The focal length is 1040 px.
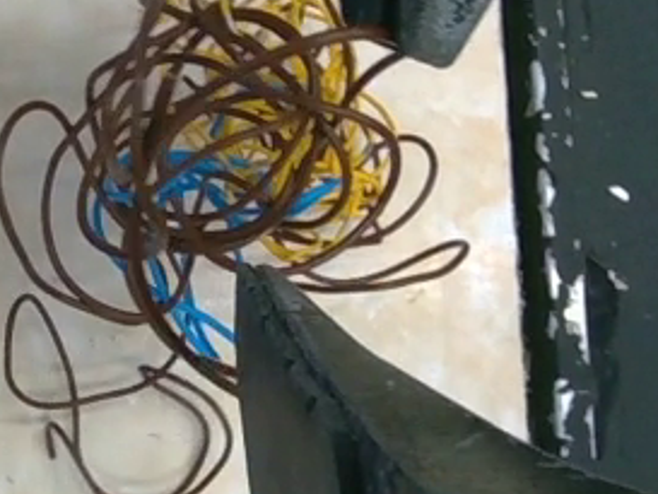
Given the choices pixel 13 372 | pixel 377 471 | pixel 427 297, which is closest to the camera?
pixel 377 471

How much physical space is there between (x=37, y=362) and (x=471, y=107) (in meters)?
0.146

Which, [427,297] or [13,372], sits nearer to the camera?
[13,372]

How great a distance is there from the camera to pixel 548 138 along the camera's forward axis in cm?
32.5

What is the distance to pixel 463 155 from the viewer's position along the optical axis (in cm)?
31.9

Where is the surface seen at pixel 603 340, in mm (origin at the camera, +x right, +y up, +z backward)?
(76, -26, -331)

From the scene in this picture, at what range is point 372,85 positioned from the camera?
312 millimetres

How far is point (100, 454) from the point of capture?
29.1 cm

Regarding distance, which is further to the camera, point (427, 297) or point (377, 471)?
point (427, 297)

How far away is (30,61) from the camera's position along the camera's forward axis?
0.283 meters

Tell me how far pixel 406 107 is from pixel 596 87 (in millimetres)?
57

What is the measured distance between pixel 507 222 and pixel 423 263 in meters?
0.028

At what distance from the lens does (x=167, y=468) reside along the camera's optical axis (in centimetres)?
29.6

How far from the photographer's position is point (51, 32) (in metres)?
0.284

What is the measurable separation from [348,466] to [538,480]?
16 mm

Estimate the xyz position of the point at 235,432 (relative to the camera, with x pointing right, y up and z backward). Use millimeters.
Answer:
(-28, -52, -302)

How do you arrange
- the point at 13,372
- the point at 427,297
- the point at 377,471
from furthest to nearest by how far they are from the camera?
1. the point at 427,297
2. the point at 13,372
3. the point at 377,471

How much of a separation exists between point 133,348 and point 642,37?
0.577 ft

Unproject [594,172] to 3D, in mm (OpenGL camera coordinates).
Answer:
(75, 23, -328)

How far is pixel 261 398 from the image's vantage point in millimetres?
129

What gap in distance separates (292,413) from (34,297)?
0.629 feet

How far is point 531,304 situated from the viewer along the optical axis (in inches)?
12.80
